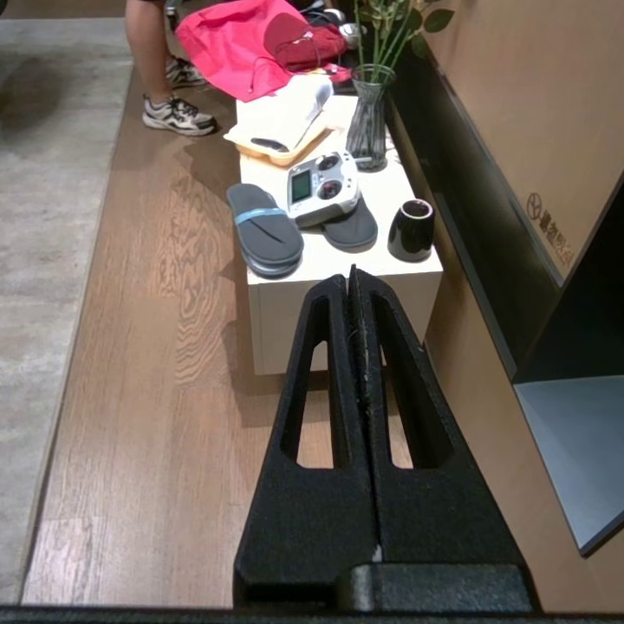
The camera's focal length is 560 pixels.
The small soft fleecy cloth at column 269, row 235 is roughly 11.2 centimeters across.
